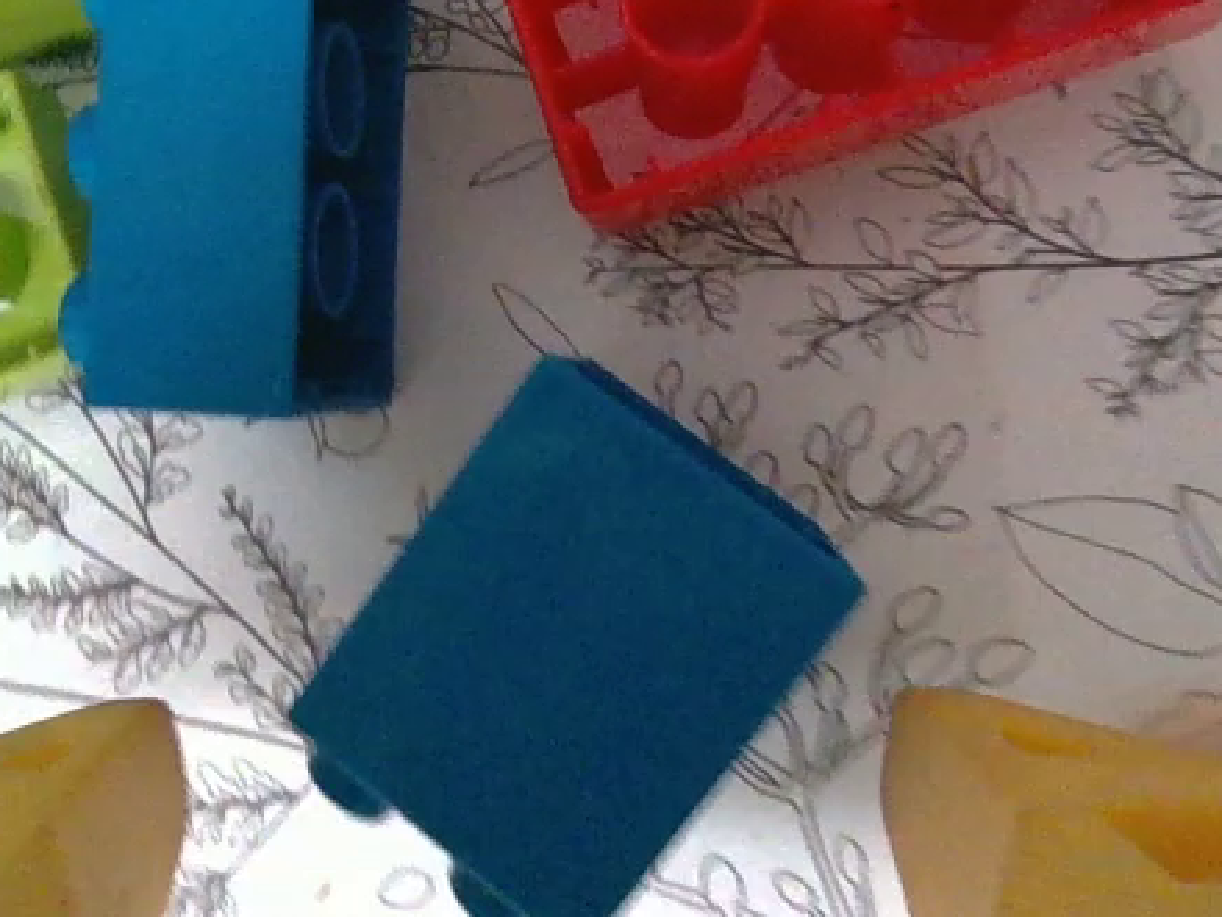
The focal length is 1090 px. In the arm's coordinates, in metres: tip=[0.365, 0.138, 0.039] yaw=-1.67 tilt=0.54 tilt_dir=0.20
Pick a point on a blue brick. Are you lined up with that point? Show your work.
Blue brick: pixel (570, 684)
Going straight down, the gripper lands at: (535, 751)
Offset right in the image ~ 0.004 m
Offset up in the image ~ 0.007 m
Image right, in the arm's axes = (cos(yaw), sin(yaw)) = (cos(-1.67), sin(-1.67)) = (-0.099, -0.995)
Image up, in the arm's axes = (-sin(yaw), cos(yaw)) = (0.995, -0.099)
Move = offset right * image right + offset up * image up = 0.004 * (-0.099, -0.995) + 0.007 * (0.995, -0.099) = (0.007, -0.005) m
New position = tip + move = (0.365, 0.138) + (0.007, -0.005) = (0.372, 0.133) m
Distance to move = sqrt(0.007**2 + (-0.005)**2) = 0.009 m
Lined up (within 0.02 m)? 0.009 < 0.02, so yes
